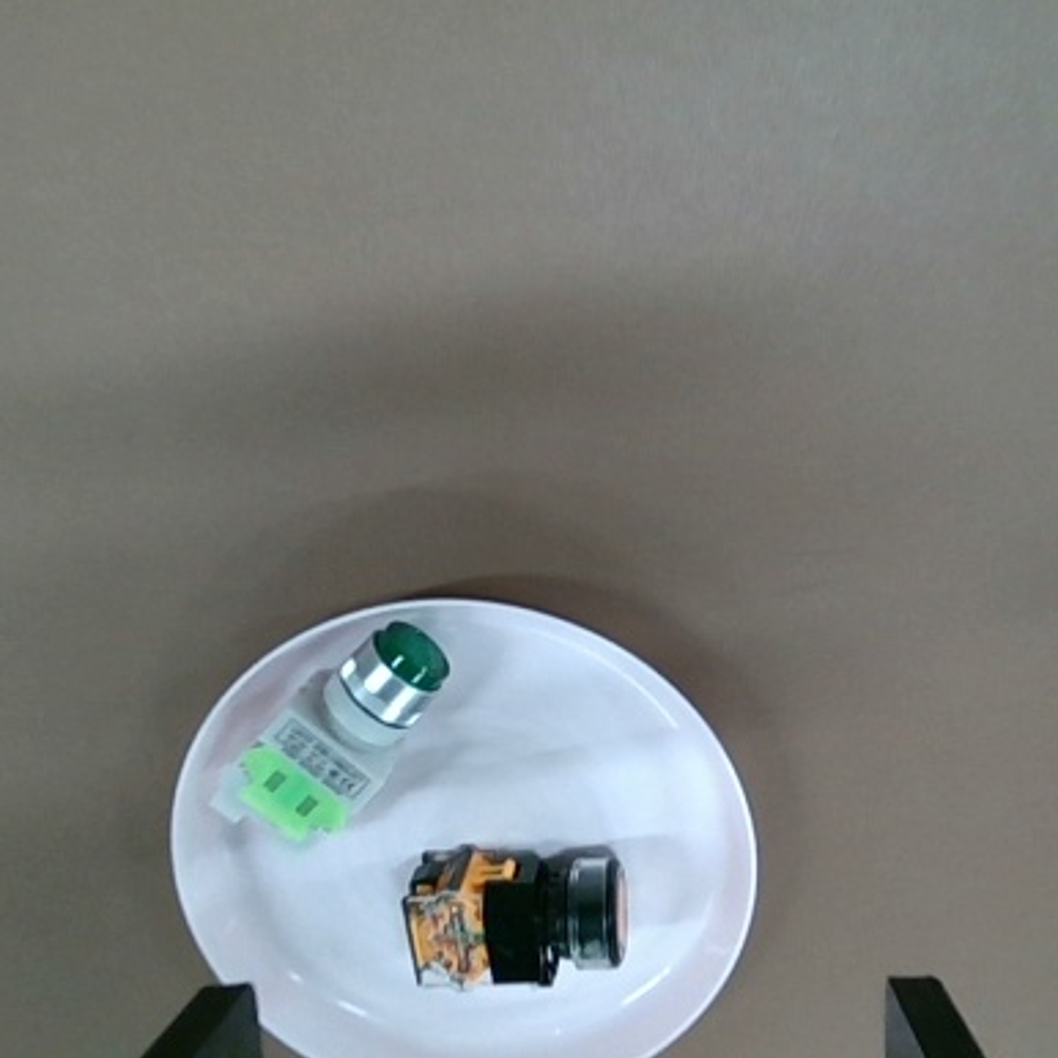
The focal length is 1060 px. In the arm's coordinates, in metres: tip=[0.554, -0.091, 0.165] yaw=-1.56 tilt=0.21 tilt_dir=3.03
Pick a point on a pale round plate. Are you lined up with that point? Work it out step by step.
Pale round plate: pixel (555, 744)
Spot straight below the gripper: (612, 643)
Error right in the image ≈ -0.020 m
Error up in the image ≈ -0.039 m
Image right, in the arm's axes = (cos(yaw), sin(yaw)) = (cos(-1.56), sin(-1.56)) = (0.011, -1.000)
Image up, in the arm's axes = (-sin(yaw), cos(yaw)) = (1.000, 0.011)
Move = error right × image right + error up × image up = -0.020 × (0.011, -1.000) + (-0.039) × (1.000, 0.011) = (-0.039, 0.020) m
New position = tip + move = (0.554, -0.091) + (-0.039, 0.020) = (0.515, -0.071) m
Distance to move = √((-0.039)² + 0.020²) = 0.044 m
Lined up (within 0.02 m)? 0.044 ≥ 0.02, so no
